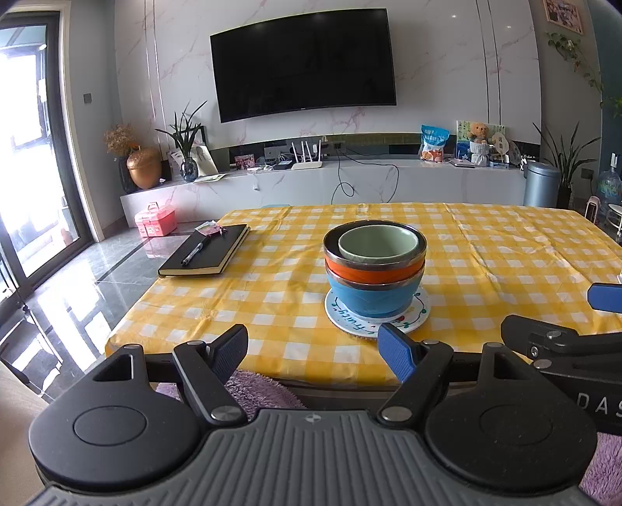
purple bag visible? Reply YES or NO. NO
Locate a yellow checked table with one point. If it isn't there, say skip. (x=505, y=249)
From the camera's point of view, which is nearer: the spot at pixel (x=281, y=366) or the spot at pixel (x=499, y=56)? the spot at pixel (x=281, y=366)
